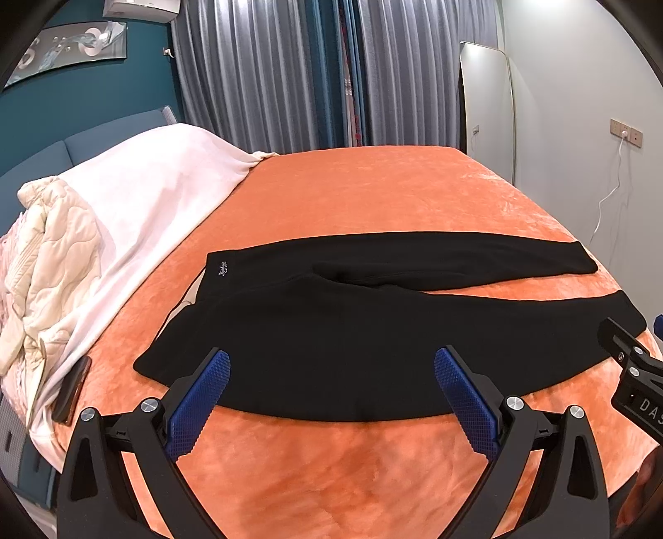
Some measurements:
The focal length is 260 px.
- Find how much deeper point (194, 237) is than point (355, 458) in this image.
- It's 462 millimetres deeper.
- Which one is more in the foreground, point (405, 126) or point (279, 354)?
- Pretty sure it's point (279, 354).
- Compute the depth of point (519, 197) in camera coordinates.
- 680 millimetres or so.
- camera to point (302, 160) distance pls
- Point (302, 160) sits about 1257 millimetres away.
- Please report the distance between the lens and point (377, 490).
- Estimated at 176 millimetres.
- How far do you reckon point (302, 160) is from point (279, 354)?
- Roughly 1197 millimetres.
